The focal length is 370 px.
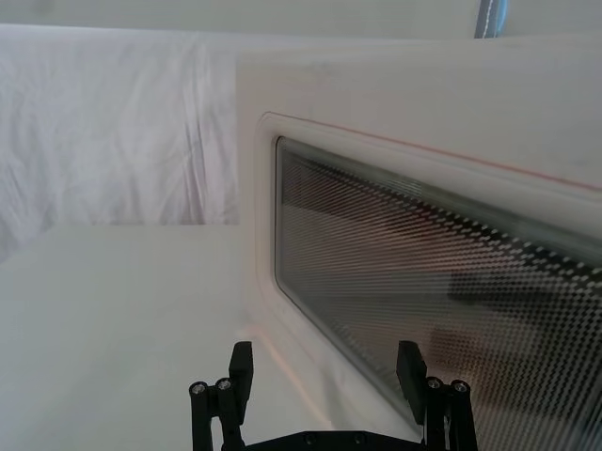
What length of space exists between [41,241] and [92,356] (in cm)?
30.1

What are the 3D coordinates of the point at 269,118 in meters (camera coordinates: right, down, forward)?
(-0.024, -0.076, 0.263)

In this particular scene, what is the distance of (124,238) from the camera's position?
0.56 metres

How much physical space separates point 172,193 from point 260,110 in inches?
17.45

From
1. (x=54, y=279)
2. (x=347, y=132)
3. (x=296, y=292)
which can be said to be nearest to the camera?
(x=347, y=132)

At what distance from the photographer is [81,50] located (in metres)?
0.57

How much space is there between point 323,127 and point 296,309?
147mm

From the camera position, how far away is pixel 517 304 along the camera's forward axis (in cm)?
15.1

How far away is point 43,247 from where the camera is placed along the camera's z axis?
1.722ft

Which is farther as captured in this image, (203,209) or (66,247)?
(203,209)

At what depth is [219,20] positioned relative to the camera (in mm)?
811

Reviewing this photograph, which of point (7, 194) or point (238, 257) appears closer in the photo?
point (238, 257)

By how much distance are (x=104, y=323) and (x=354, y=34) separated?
78.2 cm

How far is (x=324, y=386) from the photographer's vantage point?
0.27 metres

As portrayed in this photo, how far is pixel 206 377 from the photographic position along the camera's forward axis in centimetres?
31.7

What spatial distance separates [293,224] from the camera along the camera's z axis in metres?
0.28

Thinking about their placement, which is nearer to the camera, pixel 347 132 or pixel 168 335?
pixel 347 132

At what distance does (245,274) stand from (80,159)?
0.46 meters

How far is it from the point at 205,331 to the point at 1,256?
552 mm

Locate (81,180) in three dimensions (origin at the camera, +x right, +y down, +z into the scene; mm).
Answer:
(-388, -80, 645)

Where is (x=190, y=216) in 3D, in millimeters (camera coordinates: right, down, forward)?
(-209, -18, 686)

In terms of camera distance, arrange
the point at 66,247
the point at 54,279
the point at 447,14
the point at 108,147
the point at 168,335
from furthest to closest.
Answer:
the point at 447,14, the point at 108,147, the point at 66,247, the point at 54,279, the point at 168,335

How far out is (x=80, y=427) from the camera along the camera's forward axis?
0.27m
